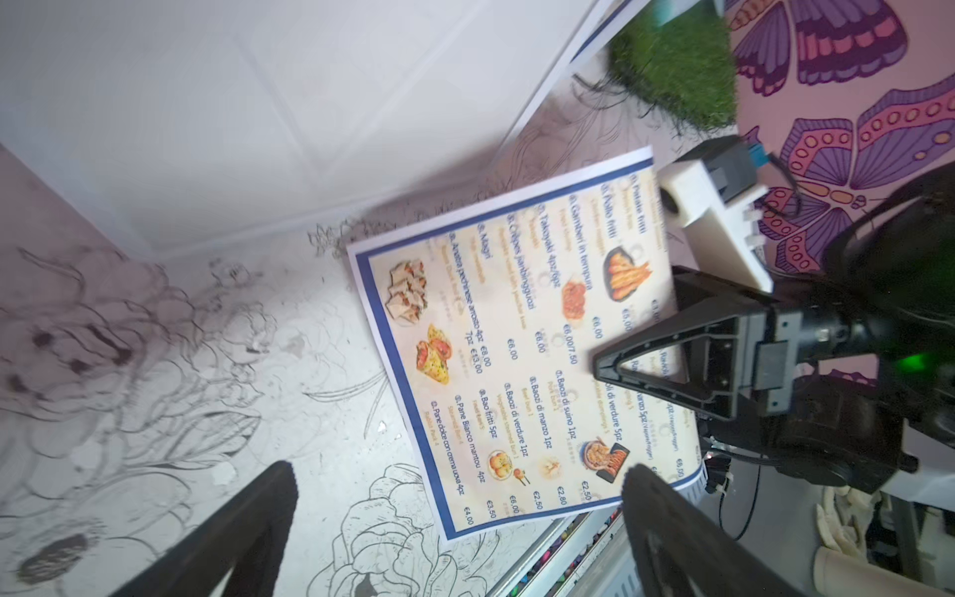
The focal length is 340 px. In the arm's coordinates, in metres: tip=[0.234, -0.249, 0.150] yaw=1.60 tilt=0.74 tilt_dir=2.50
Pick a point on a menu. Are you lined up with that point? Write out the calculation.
Menu: at (499, 289)
Spot straight below the gripper: (354, 394)
Error right in the image ≈ 0.072 m
Error up in the image ≈ 0.062 m
Image right, in the arm's axes = (cos(yaw), sin(yaw)) = (cos(1.60), sin(1.60)) = (-0.029, 1.000)
Image up, in the arm's axes = (-sin(yaw), cos(yaw)) = (-1.000, -0.029)
Move = error right × image right + error up × image up = 0.072 × (-0.029, 1.000) + 0.062 × (-1.000, -0.029) = (-0.064, 0.070) m
Goal = tip + move = (0.234, -0.249) + (-0.064, 0.070) = (0.170, -0.179) m
Length of the move = √((-0.064)² + 0.070²) = 0.095 m
Lined up (within 0.02 m)? 0.095 ≥ 0.02, so no
